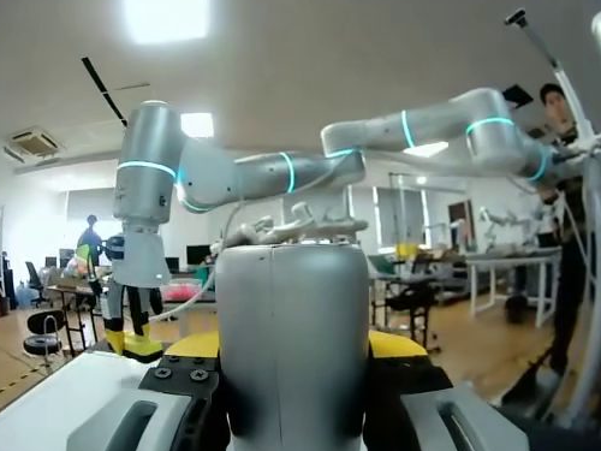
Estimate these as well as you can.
Q: distance between the spot at (478, 259) and the spot at (422, 285) (metres)? about 1.56 m
Tell me: the spot at (113, 146) or the spot at (301, 304), which is nearer the camera? the spot at (301, 304)
What distance is the spot at (478, 259) from the camera at (metres)? about 2.93 m
closer one? the spot at (422, 285) / the spot at (214, 61) the spot at (214, 61)
Length of the straight line joining the spot at (301, 304) and the spot at (177, 104) (metres)? about 3.04 m
How far away does the spot at (249, 58) sit from the point where this was shot (metres)? about 1.88 m
From the spot at (214, 61), how far is the spot at (249, 58) (metres)? about 0.32 m
